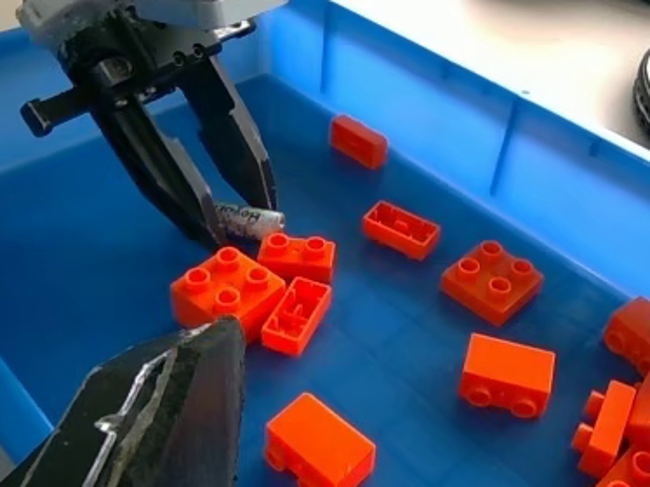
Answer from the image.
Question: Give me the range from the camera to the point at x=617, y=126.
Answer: Around 39.3 cm

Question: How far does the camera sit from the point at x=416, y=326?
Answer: Around 26.3 cm

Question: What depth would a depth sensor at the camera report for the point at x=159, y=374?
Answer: Around 7.6 cm

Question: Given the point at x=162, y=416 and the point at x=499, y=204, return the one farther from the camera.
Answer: The point at x=499, y=204

